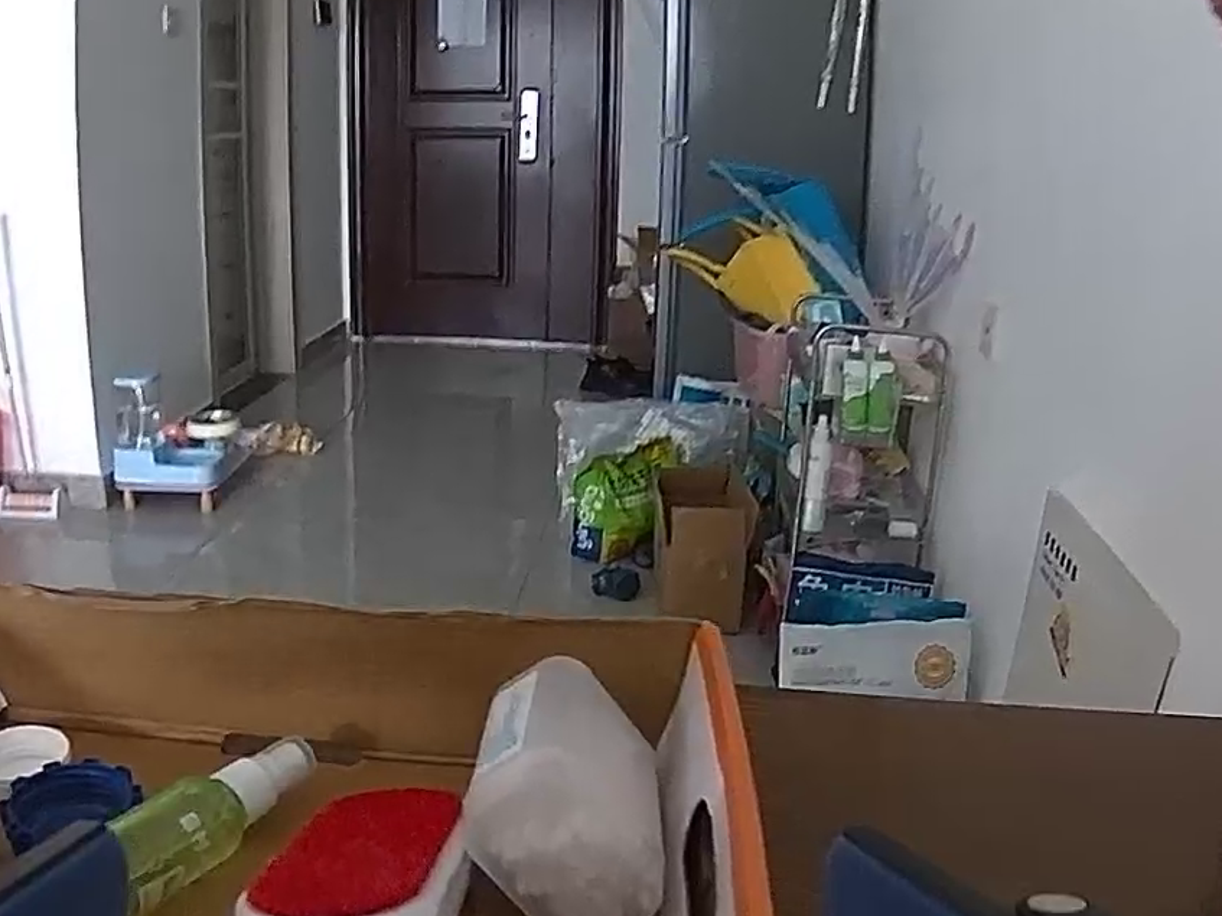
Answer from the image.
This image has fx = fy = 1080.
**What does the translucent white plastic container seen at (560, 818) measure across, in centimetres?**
8.6 centimetres

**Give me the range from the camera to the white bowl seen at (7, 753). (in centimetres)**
39.9 centimetres

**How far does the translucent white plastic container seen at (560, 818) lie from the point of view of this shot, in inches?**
12.5 inches

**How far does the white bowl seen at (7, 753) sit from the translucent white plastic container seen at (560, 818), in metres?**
0.228 metres

